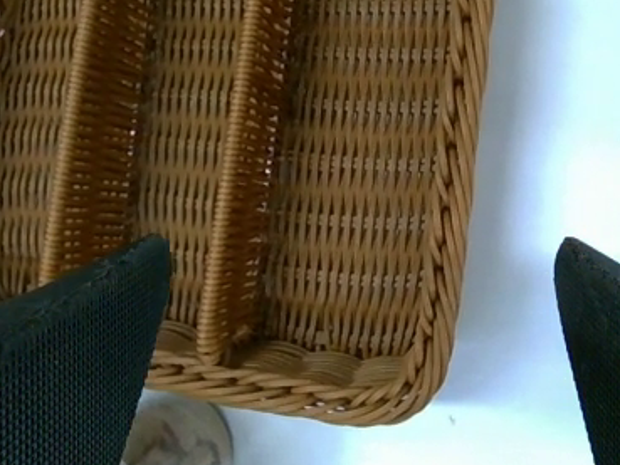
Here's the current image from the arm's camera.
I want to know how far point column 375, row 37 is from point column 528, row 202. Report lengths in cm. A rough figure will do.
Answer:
11 centimetres
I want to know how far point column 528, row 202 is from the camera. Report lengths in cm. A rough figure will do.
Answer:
31 centimetres
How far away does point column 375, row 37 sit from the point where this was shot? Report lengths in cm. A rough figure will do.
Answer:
32 centimetres
